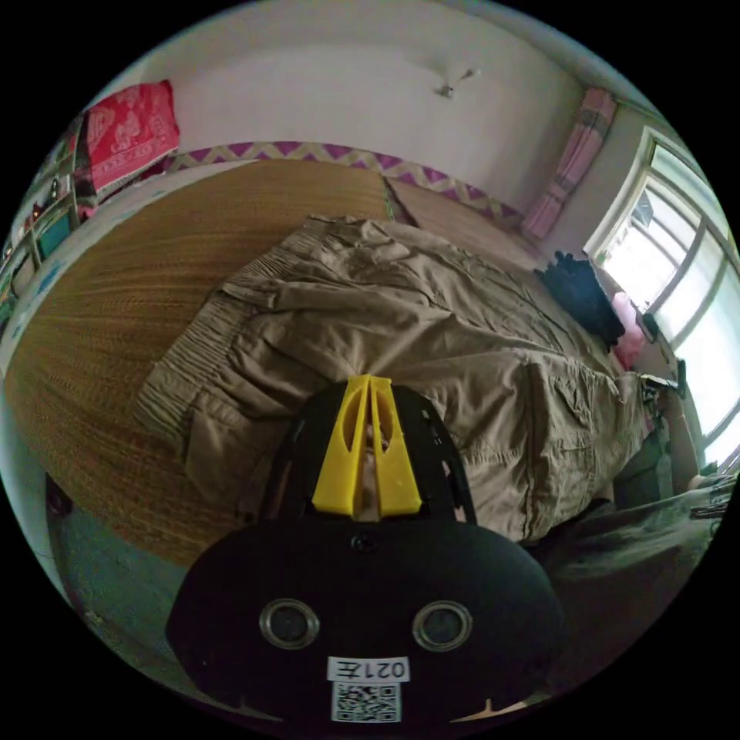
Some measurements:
- Kindly provide the distance between the spot at pixel [510, 202] and the spot at pixel [491, 200]. Give it in m.
= 0.24
- Kindly provide the distance between the spot at pixel [499, 216] and the spot at pixel [550, 245]. Give it in m.
= 0.60
- I want to know how far the spot at pixel [550, 245] is from the camera. Give it in m.
= 1.46
- what depth is the spot at pixel [510, 202] at
Give it in m.
= 1.52
